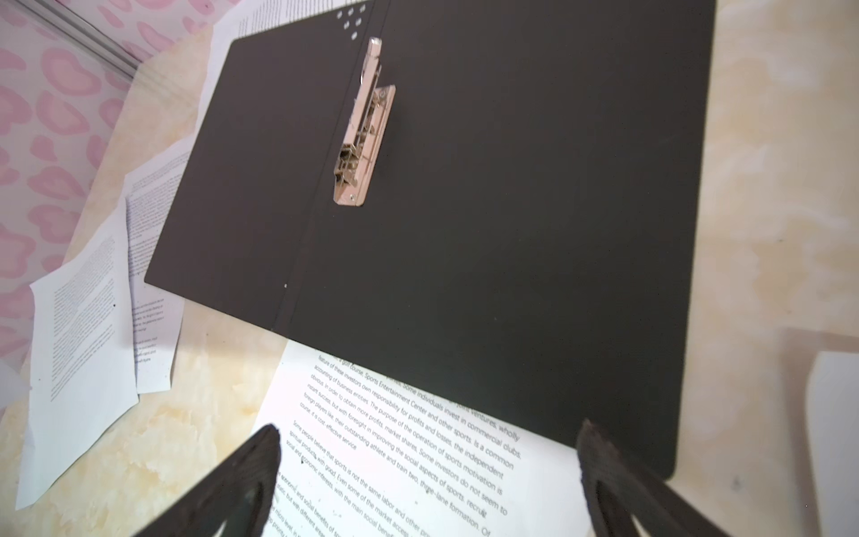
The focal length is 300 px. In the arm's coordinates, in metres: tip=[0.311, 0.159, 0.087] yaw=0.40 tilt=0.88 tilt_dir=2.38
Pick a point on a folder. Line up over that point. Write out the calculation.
Folder: at (490, 273)
Where the gripper would land: (484, 414)
Error right in the picture ≈ 0.009 m
Error up in the picture ≈ 0.070 m
Picture right, in the arm's axes = (cos(yaw), sin(yaw)) = (cos(0.40), sin(0.40)) = (0.921, 0.389)
Picture up, in the arm's axes = (-sin(yaw), cos(yaw)) = (-0.389, 0.921)
Move = error right × picture right + error up × picture up = 0.009 × (0.921, 0.389) + 0.070 × (-0.389, 0.921) = (-0.019, 0.068) m
Target = tip + move = (0.311, 0.159) + (-0.019, 0.068) = (0.292, 0.227) m
Length of the move = √((-0.019)² + 0.068²) = 0.071 m
Lined up before moving (within 0.02 m)? 0.071 ≥ 0.02, so no
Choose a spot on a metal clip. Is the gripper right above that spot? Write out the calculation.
Metal clip: at (362, 140)
Where the gripper would land: (484, 414)
Error right in the picture ≈ -0.079 m
Error up in the picture ≈ 0.179 m
Picture right, in the arm's axes = (cos(yaw), sin(yaw)) = (cos(0.40), sin(0.40)) = (0.921, 0.389)
Picture up, in the arm's axes = (-sin(yaw), cos(yaw)) = (-0.389, 0.921)
Move = error right × picture right + error up × picture up = -0.079 × (0.921, 0.389) + 0.179 × (-0.389, 0.921) = (-0.142, 0.134) m
Target = tip + move = (0.311, 0.159) + (-0.142, 0.134) = (0.169, 0.293) m
Length of the move = √((-0.142)² + 0.134²) = 0.195 m
Lined up (within 0.02 m)? 0.195 ≥ 0.02, so no
